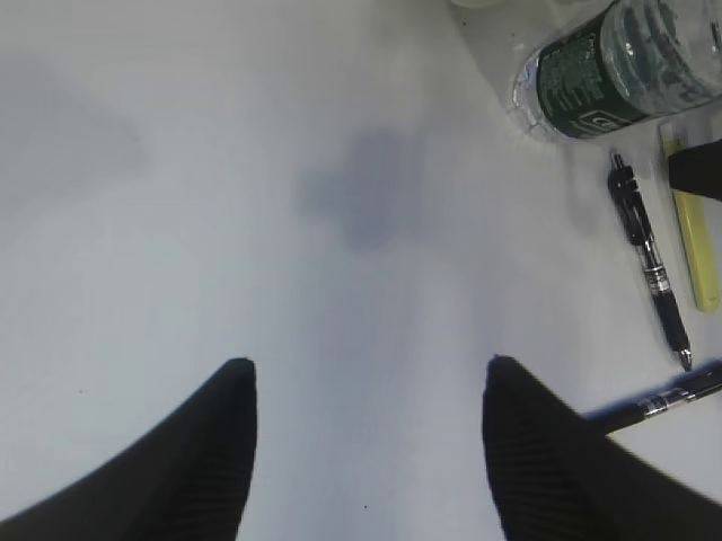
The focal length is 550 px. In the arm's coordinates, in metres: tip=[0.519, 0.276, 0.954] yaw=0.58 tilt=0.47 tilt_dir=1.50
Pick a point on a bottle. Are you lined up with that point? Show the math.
Bottle: at (643, 61)
Spot straight below the gripper: (266, 313)
Offset right in the image ~ 0.145 m
Offset up in the image ~ 0.113 m
Image right, in the arm's axes = (cos(yaw), sin(yaw)) = (cos(0.58), sin(0.58)) = (0.836, 0.548)
Image up, in the arm's axes = (-sin(yaw), cos(yaw)) = (-0.548, 0.836)
Move = offset right * image right + offset up * image up = 0.145 * (0.836, 0.548) + 0.113 * (-0.548, 0.836) = (0.059, 0.174) m
Goal = tip + move = (0.519, 0.276) + (0.059, 0.174) = (0.578, 0.450) m
Length of the move = sqrt(0.059**2 + 0.174**2) = 0.184 m
Lined up (within 0.02 m)? 0.184 >= 0.02, so no
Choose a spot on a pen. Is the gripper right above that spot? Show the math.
Pen: at (623, 185)
Spot straight below the gripper: (266, 313)
Offset right in the image ~ 0.216 m
Offset up in the image ~ 0.075 m
Image right, in the arm's axes = (cos(yaw), sin(yaw)) = (cos(0.58), sin(0.58)) = (0.836, 0.548)
Image up, in the arm's axes = (-sin(yaw), cos(yaw)) = (-0.548, 0.836)
Move = offset right * image right + offset up * image up = 0.216 * (0.836, 0.548) + 0.075 * (-0.548, 0.836) = (0.139, 0.181) m
Goal = tip + move = (0.519, 0.276) + (0.139, 0.181) = (0.658, 0.457) m
Length of the move = sqrt(0.139**2 + 0.181**2) = 0.228 m
Lined up (within 0.02 m)? 0.228 >= 0.02, so no
